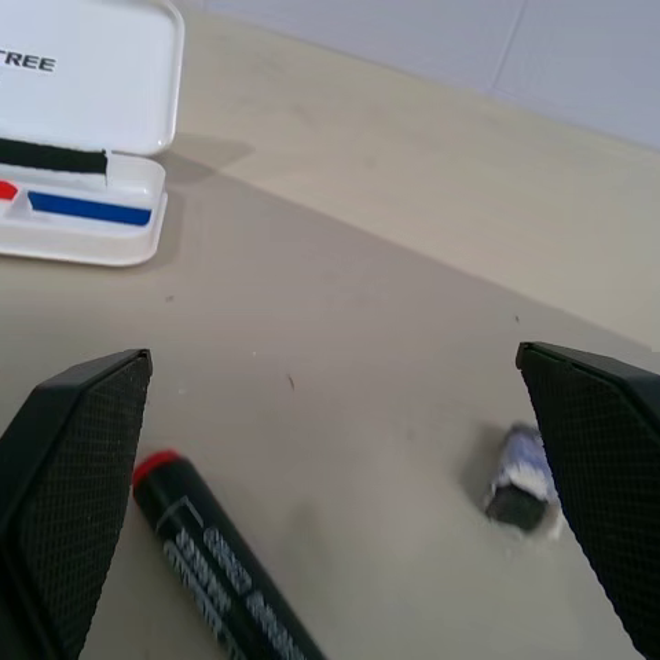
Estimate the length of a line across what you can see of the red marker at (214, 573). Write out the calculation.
Actual size ≈ 1.8 cm
Endpoints: (188, 591), (250, 549)
Size in the image = √((250 − 188)² + (591 − 549)²) = 75 px
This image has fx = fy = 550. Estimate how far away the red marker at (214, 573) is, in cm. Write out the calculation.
Depth = focal length × actual size ÷ size in the image = 550 × 1.8 ÷ 75 = 13.2 cm
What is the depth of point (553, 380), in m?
0.091
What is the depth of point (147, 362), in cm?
10.2
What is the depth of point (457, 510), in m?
0.176
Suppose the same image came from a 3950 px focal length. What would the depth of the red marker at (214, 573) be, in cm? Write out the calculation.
Depth = focal length × actual size ÷ size in the image = 3950 × 1.8 ÷ 75 = 94.8 cm
